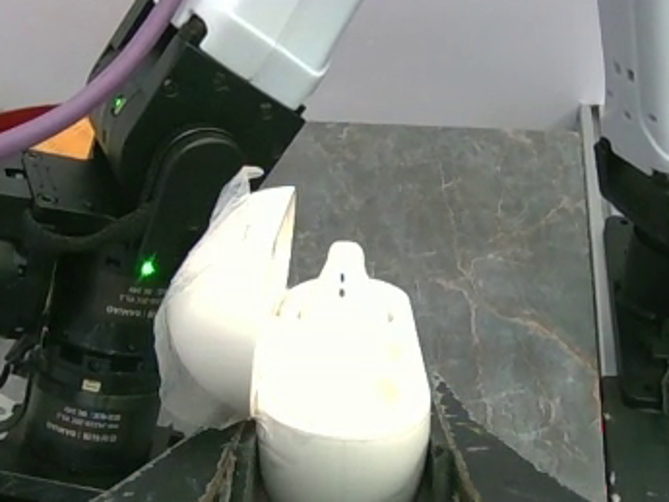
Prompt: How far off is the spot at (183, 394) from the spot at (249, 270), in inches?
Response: Approx. 0.8 in

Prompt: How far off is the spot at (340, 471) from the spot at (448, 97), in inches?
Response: Approx. 29.1 in

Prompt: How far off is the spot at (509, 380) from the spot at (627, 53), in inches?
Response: Approx. 8.7 in

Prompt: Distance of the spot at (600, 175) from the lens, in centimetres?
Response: Approx. 48.7 cm

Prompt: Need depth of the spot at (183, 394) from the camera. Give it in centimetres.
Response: Approx. 11.4 cm

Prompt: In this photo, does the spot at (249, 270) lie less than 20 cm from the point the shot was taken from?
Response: Yes

